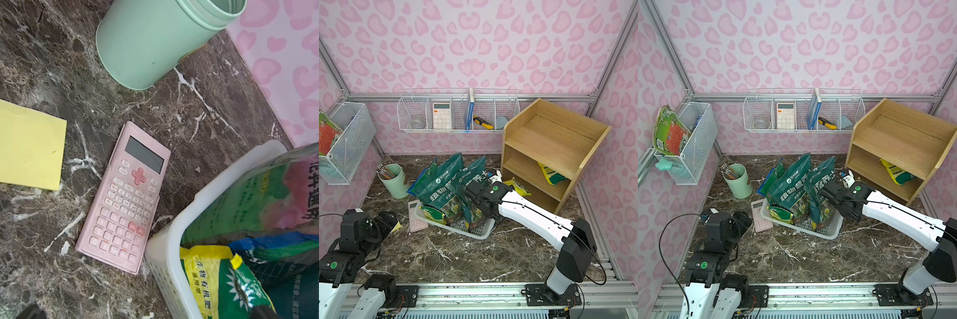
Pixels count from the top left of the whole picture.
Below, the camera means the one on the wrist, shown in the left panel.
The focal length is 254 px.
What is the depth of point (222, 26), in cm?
25.3
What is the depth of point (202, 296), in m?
0.244
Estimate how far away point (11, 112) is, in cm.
25.5
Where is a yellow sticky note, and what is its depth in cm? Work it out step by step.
Location: (21, 148)
Edges: (16, 184), (28, 108)
Span in the image = √((28 - 16)² + (184 - 108)²) = 77 px
Physical span ≈ 7.5 cm
Depth = focal length · physical span / span in the image = 254 · 7.5 / 77 = 24.7 cm
